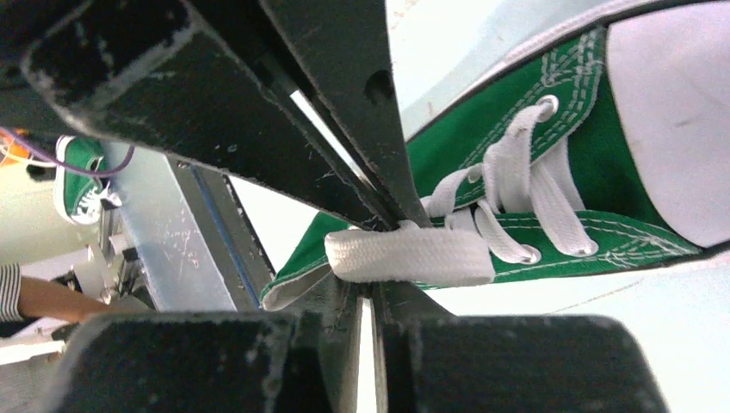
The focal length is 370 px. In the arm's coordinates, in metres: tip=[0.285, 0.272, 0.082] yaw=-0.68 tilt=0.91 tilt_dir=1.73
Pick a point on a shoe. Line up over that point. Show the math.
Shoe: pixel (571, 169)
Where the gripper would land: (462, 207)
Error right in the picture ~ 0.061 m
Error up in the picture ~ 0.037 m
Picture right, in the arm's axes = (cos(yaw), sin(yaw)) = (cos(-0.68), sin(-0.68)) = (0.778, -0.629)
Picture up, in the arm's axes = (-sin(yaw), cos(yaw)) = (0.629, 0.778)
Move = error right * picture right + error up * picture up = 0.061 * (0.778, -0.629) + 0.037 * (0.629, 0.778) = (0.071, -0.010) m
New position = tip + move = (0.285, 0.272) + (0.071, -0.010) = (0.356, 0.262) m
Length of the move = sqrt(0.071**2 + (-0.010)**2) = 0.072 m
Already lined up (within 0.02 m)? 0.072 >= 0.02, so no
